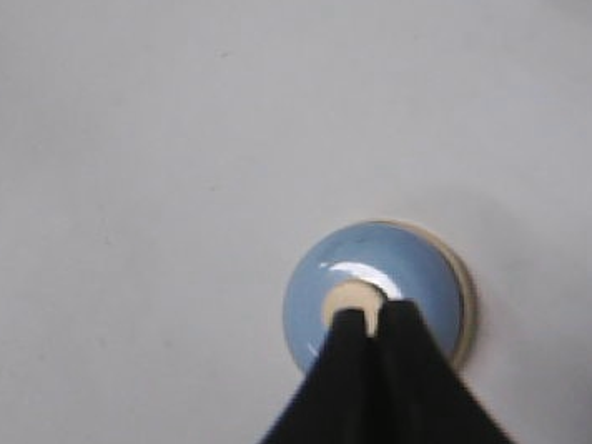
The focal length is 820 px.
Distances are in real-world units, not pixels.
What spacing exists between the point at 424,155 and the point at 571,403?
3.74 inches

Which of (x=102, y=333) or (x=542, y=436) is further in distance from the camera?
(x=102, y=333)

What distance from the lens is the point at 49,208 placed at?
33.2cm

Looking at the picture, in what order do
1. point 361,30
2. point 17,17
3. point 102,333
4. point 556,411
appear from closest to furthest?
point 556,411
point 361,30
point 102,333
point 17,17

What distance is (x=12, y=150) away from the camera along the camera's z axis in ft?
1.11

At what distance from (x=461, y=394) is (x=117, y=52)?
0.27 meters

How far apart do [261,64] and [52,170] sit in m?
0.09

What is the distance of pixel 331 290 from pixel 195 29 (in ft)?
0.42

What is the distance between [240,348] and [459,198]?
9.5 cm

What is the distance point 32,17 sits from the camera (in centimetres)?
34.4

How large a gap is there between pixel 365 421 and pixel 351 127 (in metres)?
0.22

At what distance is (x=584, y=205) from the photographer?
0.27 metres

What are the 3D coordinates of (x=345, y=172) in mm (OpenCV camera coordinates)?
(18, -18, 296)

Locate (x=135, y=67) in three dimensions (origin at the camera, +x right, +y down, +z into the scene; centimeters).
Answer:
(-6.3, -6.1, 32.7)

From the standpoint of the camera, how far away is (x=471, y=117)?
0.928ft

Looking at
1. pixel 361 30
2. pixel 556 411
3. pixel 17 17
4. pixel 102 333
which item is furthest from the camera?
pixel 17 17

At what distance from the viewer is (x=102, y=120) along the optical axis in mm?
329

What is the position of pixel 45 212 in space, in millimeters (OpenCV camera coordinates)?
(-97, -5, 332)

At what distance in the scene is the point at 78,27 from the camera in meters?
0.34

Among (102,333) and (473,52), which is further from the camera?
(102,333)

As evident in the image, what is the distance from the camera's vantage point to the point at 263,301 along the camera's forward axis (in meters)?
0.30

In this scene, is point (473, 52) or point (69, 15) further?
point (69, 15)

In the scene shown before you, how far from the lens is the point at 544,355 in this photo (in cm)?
26.8
